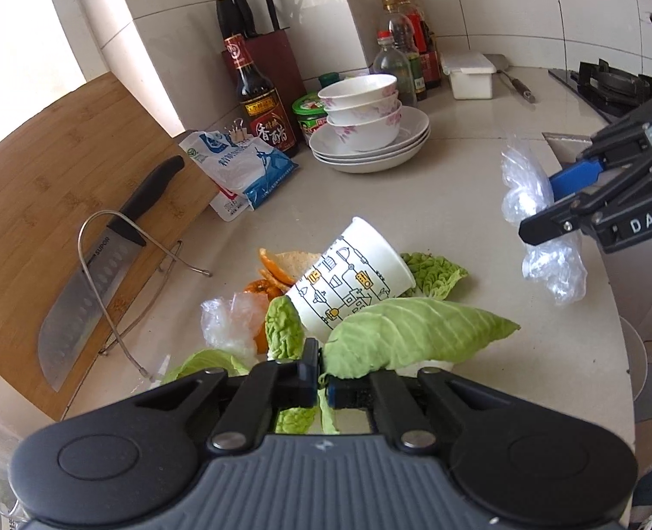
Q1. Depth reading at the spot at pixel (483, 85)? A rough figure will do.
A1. around 526 millimetres

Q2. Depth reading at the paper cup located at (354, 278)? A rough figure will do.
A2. around 222 millimetres

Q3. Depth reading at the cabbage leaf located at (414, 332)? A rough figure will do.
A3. around 112 millimetres

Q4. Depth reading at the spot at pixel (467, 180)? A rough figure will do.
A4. around 366 millimetres

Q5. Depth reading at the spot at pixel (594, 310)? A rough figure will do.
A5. around 197 millimetres

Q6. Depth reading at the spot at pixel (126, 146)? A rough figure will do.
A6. around 320 millimetres

